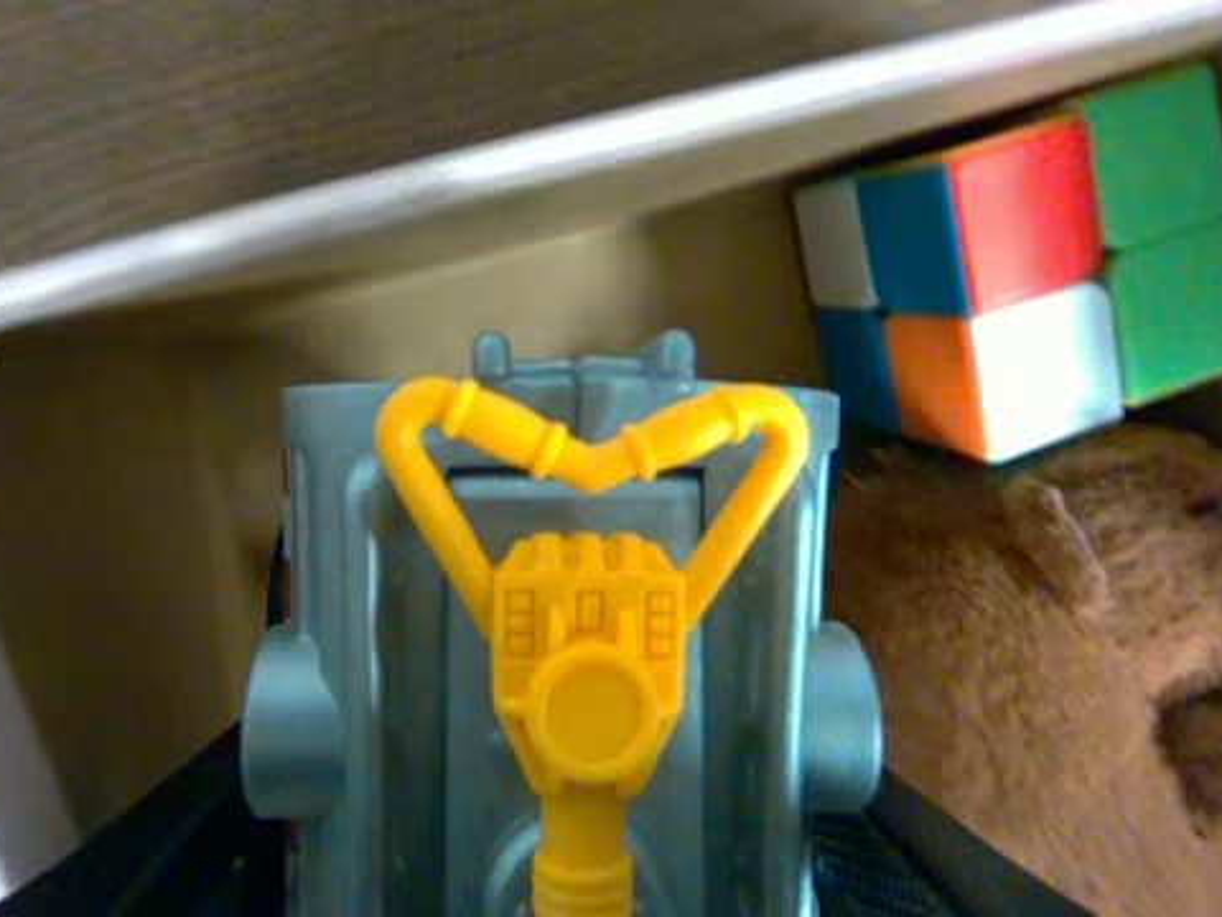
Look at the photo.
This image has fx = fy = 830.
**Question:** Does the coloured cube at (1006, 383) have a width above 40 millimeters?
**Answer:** No

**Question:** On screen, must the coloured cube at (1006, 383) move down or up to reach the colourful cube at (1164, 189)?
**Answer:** up

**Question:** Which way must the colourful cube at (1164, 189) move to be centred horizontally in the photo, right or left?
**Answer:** left

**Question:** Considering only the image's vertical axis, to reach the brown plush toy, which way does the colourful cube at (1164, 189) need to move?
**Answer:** down

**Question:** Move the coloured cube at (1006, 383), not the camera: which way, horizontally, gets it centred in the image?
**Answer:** left

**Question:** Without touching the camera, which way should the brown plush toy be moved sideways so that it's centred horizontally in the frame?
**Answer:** left

